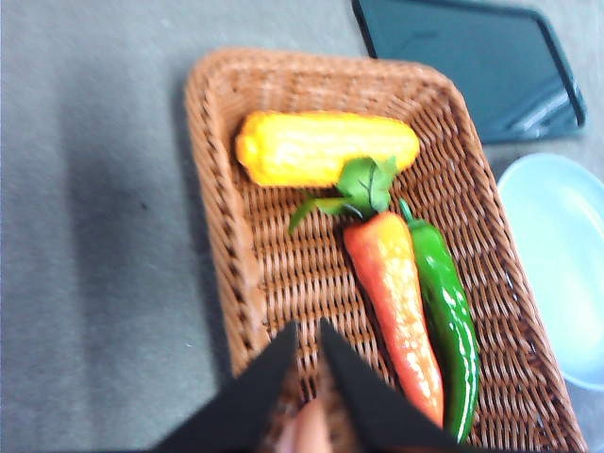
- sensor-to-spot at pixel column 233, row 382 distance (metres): 0.088
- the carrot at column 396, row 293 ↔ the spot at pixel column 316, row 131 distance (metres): 0.108
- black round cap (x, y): No black round cap in this image.
